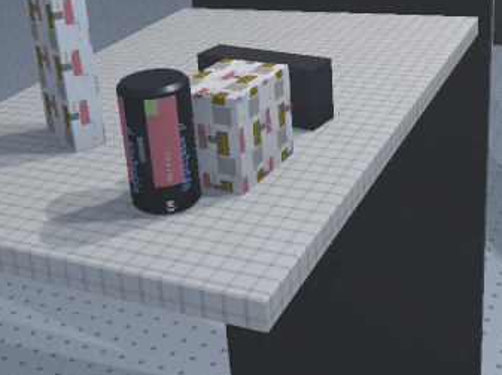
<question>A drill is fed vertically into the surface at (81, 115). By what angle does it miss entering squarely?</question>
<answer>about 90 deg</answer>
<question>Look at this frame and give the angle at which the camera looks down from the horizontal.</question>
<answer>about 26 deg</answer>
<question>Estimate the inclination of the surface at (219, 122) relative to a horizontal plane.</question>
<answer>about 90 deg</answer>
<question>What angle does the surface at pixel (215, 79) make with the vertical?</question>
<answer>about 90 deg</answer>
